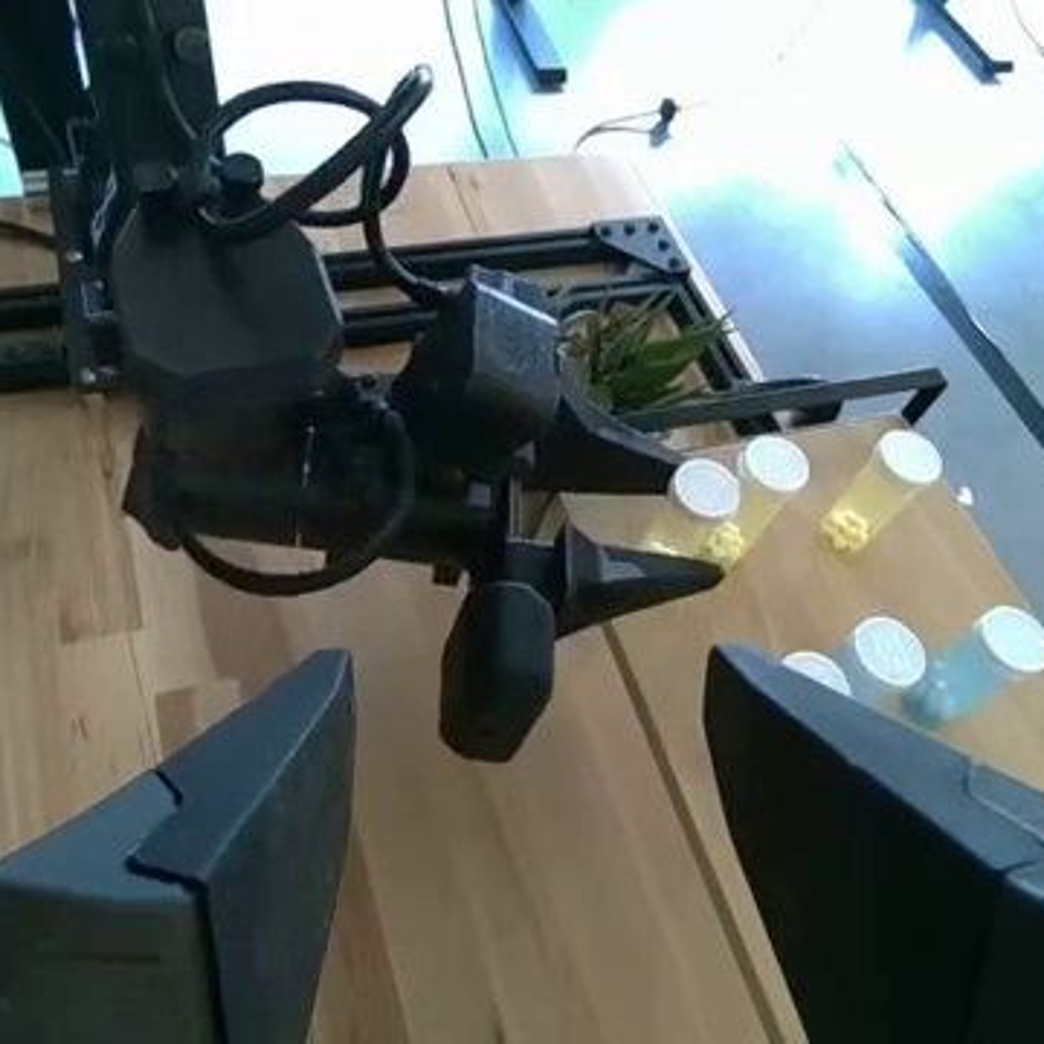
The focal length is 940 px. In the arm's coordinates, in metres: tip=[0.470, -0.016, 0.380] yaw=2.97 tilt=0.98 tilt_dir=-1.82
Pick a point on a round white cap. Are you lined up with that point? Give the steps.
Round white cap: pixel (906, 450)
Spot straight below the gripper: below the picture
Gap right in the picture: about 0.192 m
Gap up in the picture: about 0.197 m
Picture right, in the arm's axes = (cos(yaw), sin(yaw)) = (cos(2.97), sin(2.97)) = (-0.985, 0.171)
Picture up, in the arm's axes = (-sin(yaw), cos(yaw)) = (-0.171, -0.985)
Move = gap right * picture right + gap up * picture up = 0.192 * (-0.985, 0.171) + 0.197 * (-0.171, -0.985) = (-0.223, -0.161) m
Goal = tip + move = (0.470, -0.016) + (-0.223, -0.161) = (0.247, -0.177) m
Distance to move = sqrt((-0.223)^2 + (-0.161)^2) = 0.275 m
Lined up (within 0.02 m)? 0.275 >= 0.02, so no
